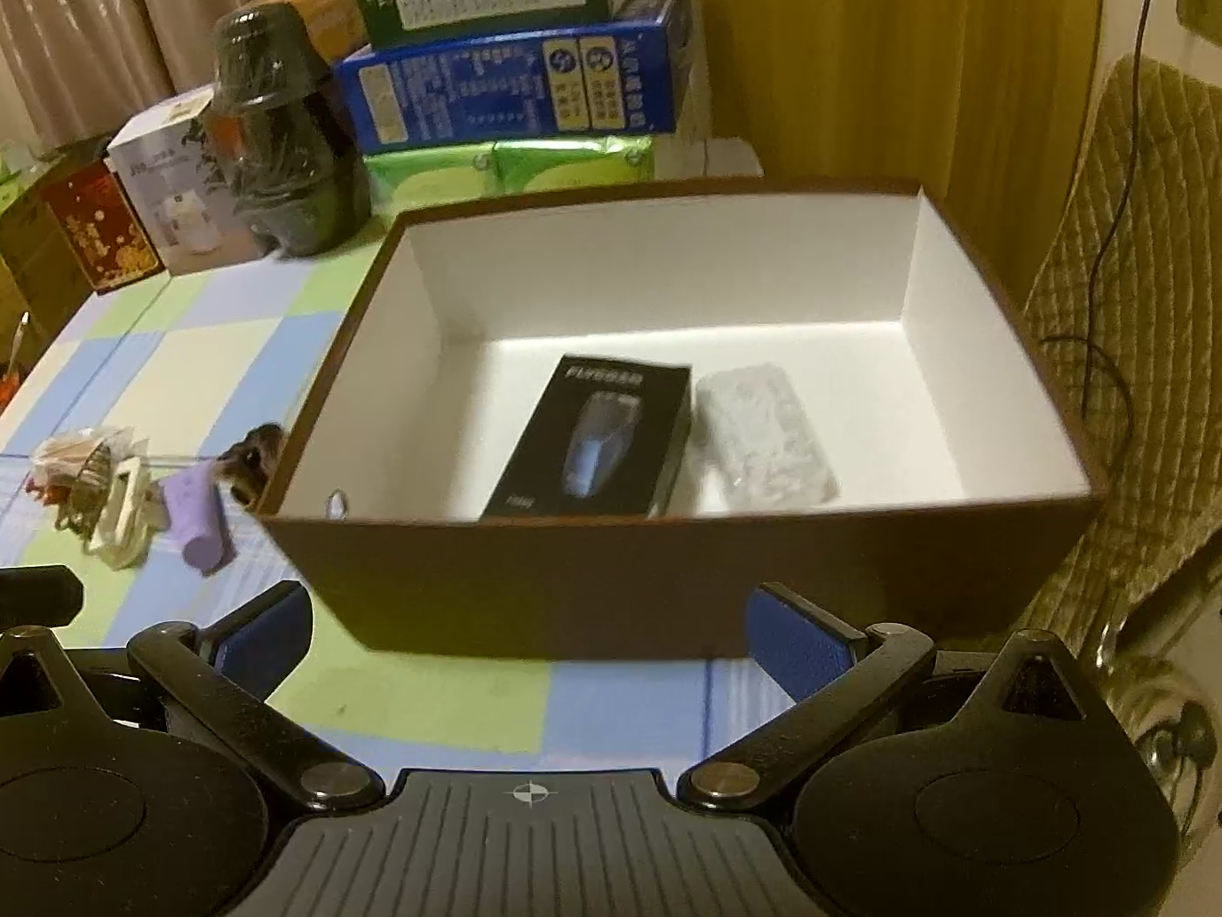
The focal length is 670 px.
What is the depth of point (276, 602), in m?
0.107
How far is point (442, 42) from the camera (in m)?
0.458
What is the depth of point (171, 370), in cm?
54.9
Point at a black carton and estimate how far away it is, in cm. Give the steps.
Pixel: (602, 441)
Edge pixels: (521, 436), (685, 439)
Apparent span = sqrt((685 - 521)^2 + (439 - 436)^2) = 164 px
True span: about 8.7 cm
Distance = focal length * true span / apparent span = 670 * 8.7 / 164 = 35.5 cm
